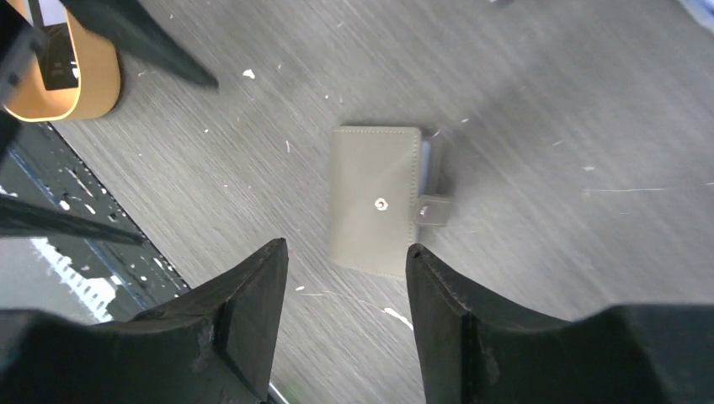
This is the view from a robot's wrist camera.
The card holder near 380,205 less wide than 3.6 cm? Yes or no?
no
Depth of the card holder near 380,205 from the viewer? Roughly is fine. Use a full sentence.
The camera's distance to the card holder near 380,205 comes out to 25 cm.
